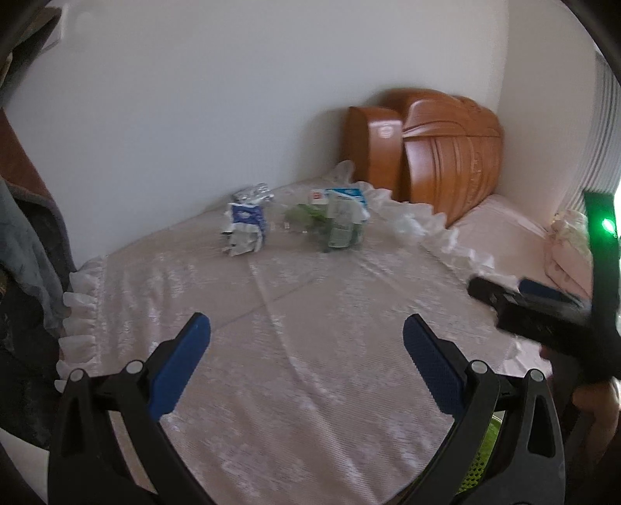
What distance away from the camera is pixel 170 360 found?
0.238 feet

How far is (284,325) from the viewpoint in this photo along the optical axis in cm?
30.0

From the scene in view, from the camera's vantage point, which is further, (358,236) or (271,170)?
(271,170)

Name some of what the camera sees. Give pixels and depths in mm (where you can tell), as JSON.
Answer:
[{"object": "green-and-white packet", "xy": [342, 229], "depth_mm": 376}, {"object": "orange wooden headboard", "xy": [438, 152], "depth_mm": 662}, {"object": "white wall", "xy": [193, 97], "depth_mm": 352}, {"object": "green mesh bin", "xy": [481, 458]}, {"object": "blue-and-white carton", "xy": [345, 194]}, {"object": "crumpled blue-and-white wrapper", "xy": [245, 225], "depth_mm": 368}]

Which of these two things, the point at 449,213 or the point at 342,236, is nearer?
the point at 342,236

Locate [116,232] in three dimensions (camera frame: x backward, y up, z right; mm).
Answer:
(-396, 45, -409)

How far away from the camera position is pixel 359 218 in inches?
13.99

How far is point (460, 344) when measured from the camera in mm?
266

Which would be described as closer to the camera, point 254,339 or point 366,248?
point 254,339

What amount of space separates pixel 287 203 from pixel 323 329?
308 mm

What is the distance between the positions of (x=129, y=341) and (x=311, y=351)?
26.1cm

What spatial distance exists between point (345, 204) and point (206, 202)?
0.32m

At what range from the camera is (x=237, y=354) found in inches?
10.56

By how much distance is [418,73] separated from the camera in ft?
1.87

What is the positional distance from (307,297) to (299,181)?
0.36m

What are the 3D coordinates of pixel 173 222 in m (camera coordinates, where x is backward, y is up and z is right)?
(-0.469, 0.068, -0.292)

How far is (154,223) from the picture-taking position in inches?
17.49

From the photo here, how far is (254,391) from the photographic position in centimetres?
23.6
